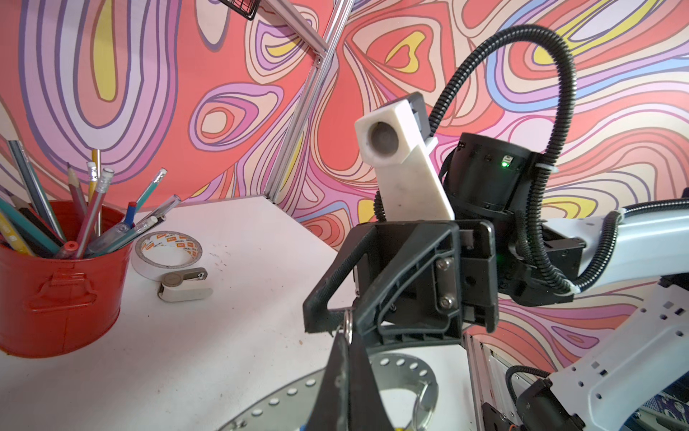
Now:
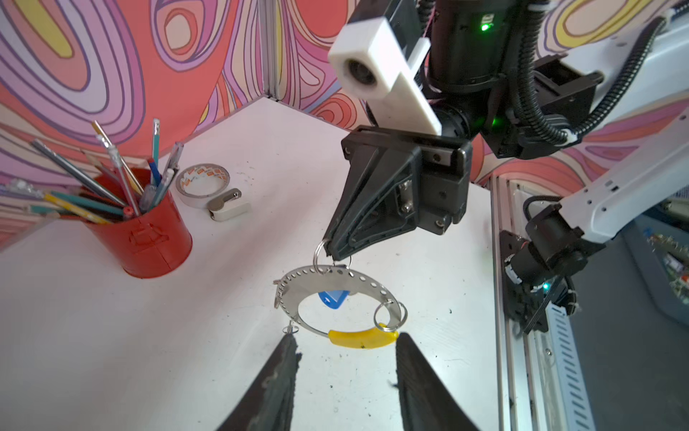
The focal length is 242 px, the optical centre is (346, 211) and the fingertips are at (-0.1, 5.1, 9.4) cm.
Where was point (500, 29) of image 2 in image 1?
[514, 171]
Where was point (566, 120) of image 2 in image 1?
[562, 272]
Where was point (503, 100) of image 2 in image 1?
[505, 238]
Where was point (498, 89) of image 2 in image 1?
[501, 226]
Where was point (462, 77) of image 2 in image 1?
[476, 199]
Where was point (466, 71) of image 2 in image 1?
[480, 196]
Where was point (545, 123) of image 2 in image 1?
[550, 266]
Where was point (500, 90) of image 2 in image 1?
[502, 228]
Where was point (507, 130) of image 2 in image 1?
[512, 264]
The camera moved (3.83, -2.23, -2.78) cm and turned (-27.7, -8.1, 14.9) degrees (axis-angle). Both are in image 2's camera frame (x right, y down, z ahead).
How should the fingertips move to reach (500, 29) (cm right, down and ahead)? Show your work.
Same point in image 1: (514, 171)
Lens distortion: small
Without the rotation = (514, 171) rotated by (27.7, 8.1, -14.9) degrees = (596, -66)
Disparity in x = 596 - 500 = 96 px
Pixels from centre = 596 - 346 = 250 px
Depth = (focal length * move right - pixels from centre * move ahead) / disparity = (242 * 3.83 - 250 * (-2.78)) / 96 = (926.86 - (-695)) / 96 = 1621.86 / 96 = 16.9 cm
Right of the camera: about 10.8 cm
Down from the camera: about -11.9 cm
From the fingertips = (right, down, depth) - fingertips = (10.8, -11.9, 16.9) - (-0.1, 5.1, 9.4) = (10.9, -17.0, 7.5) cm
Between the fingers? no
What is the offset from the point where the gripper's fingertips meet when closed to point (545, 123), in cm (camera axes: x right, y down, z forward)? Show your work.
Same point in image 1: (550, 266)
Lens distortion: small
Without the rotation = (550, 266) rotated by (27.7, 8.1, -14.9) degrees = (627, 73)
Disparity in x = 627 - 545 = 82 px
Pixels from centre = 627 - 346 = 281 px
Depth = (focal length * move right - pixels from centre * move ahead) / disparity = (242 * 3.83 - 281 * (-2.78)) / 82 = (926.86 - (-781.18)) / 82 = 1708.04 / 82 = 20.8 cm
Right of the camera: about 17.1 cm
Down from the camera: about -7.2 cm
From the fingertips = (right, down, depth) - fingertips = (17.1, -7.2, 20.8) - (-0.1, 5.1, 9.4) = (17.2, -12.3, 11.4) cm
Between the fingers? no
